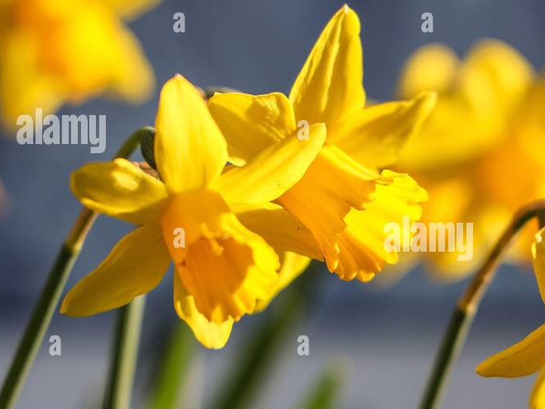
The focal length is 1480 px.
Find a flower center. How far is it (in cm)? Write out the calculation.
Pixel: (213, 254)
Opposite edges: (184, 193), (241, 315)
Size in pixels = sqrt((241 - 184)^2 + (315 - 193)^2) = 135 px
Real size ≈ 2.7 cm
Depth = focal length * real size / size in pixels = 1480 * 2.7 / 135 = 29.6 cm
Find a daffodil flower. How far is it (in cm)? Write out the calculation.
Pixel: (191, 220)
Opposite edges: (98, 312), (316, 125)
Size in pixels = sqrt((316 - 98)^2 + (312 - 125)^2) = 287 px
Real size ≈ 5.6 cm
Depth = focal length * real size / size in pixels = 1480 * 5.6 / 287 = 28.9 cm
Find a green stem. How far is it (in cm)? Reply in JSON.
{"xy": [9, 394], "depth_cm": 30.6}
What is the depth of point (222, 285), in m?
0.297
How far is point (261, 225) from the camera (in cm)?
30.1
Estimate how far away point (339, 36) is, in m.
0.298
